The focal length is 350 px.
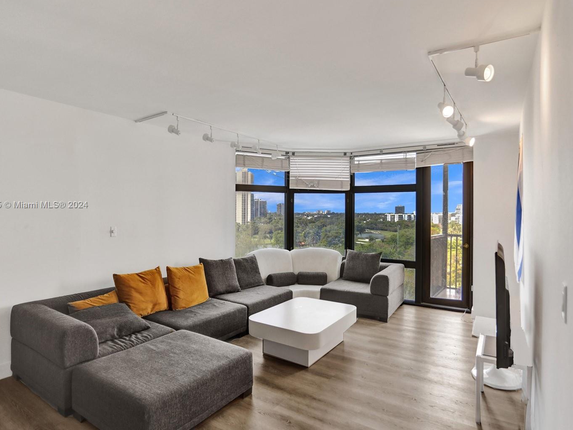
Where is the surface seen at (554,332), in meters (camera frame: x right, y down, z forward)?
(1.19, 0.52, 1.56)

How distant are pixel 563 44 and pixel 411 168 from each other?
4.47 m

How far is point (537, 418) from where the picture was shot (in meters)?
2.09

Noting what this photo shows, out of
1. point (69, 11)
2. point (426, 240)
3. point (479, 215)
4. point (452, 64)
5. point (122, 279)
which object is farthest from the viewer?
point (426, 240)

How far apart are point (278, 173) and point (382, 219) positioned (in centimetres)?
200

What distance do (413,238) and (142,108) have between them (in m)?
4.45

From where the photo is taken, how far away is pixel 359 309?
496cm

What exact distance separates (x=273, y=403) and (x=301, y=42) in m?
2.62

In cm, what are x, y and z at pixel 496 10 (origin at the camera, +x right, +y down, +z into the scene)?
(109, -106, 177)

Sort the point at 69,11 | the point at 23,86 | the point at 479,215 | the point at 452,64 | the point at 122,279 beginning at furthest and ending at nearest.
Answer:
1. the point at 479,215
2. the point at 122,279
3. the point at 23,86
4. the point at 452,64
5. the point at 69,11

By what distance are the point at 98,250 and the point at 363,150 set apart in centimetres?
430

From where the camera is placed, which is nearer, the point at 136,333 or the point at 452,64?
the point at 452,64

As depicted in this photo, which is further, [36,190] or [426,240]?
[426,240]

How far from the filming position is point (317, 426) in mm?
2478

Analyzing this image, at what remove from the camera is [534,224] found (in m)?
2.40

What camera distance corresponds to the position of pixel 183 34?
2.08 metres

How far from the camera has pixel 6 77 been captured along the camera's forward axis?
278 cm

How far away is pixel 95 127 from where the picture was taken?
12.2 feet

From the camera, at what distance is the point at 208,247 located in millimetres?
5107

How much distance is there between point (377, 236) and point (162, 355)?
14.0ft

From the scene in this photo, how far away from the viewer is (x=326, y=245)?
21.3 ft

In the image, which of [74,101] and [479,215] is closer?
[74,101]

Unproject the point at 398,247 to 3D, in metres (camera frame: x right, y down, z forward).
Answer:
(1.89, 0.55, 5.91)
